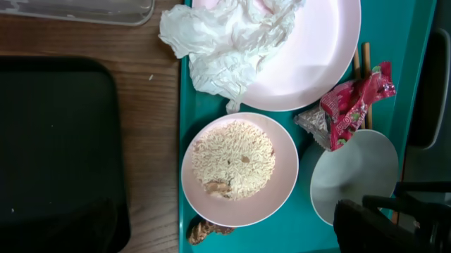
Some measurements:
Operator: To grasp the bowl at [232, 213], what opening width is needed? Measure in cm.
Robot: about 12.0 cm
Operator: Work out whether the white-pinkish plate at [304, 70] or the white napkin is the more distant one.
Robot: the white-pinkish plate
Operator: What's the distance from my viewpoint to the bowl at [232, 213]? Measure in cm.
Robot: about 24.7 cm
